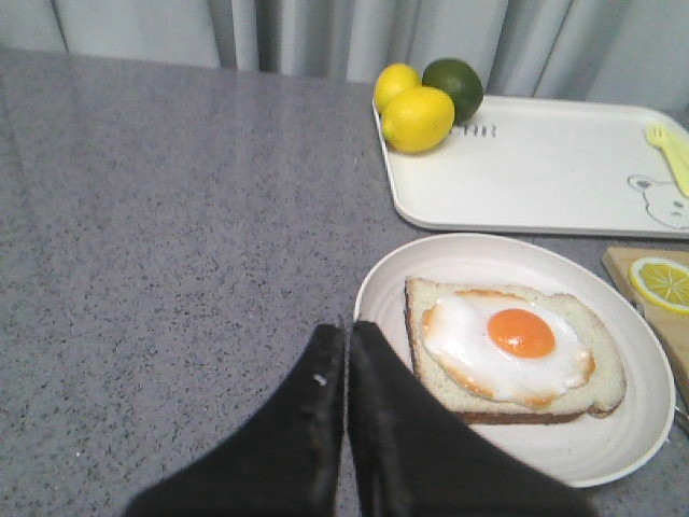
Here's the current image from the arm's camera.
In this image, the depth of pixel (295,433) is roughly 7.4 cm.
In this image, the depth of pixel (19,469) is roughly 26.8 cm.
In this image, the depth of pixel (198,129) is roughly 54.3 cm.
In this image, the depth of pixel (606,396) is roughly 32.2 cm.
In this image, the depth of pixel (45,71) is roughly 60.7 cm.
